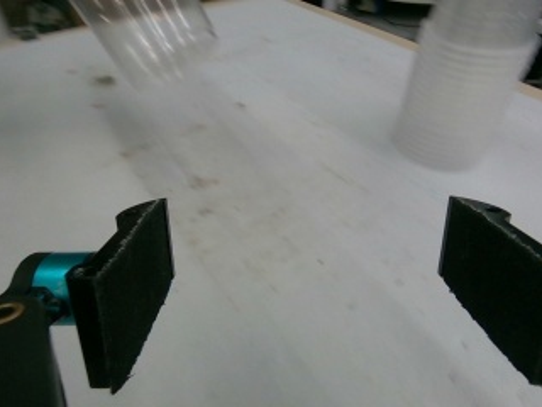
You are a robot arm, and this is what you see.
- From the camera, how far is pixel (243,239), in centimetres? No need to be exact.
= 23
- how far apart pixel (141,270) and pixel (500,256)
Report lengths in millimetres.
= 77
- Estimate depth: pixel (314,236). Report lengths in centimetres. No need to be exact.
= 23
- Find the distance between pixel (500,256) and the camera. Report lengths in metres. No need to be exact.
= 0.08
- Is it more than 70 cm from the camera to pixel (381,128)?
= Nope.
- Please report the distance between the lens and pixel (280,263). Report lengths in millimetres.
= 214
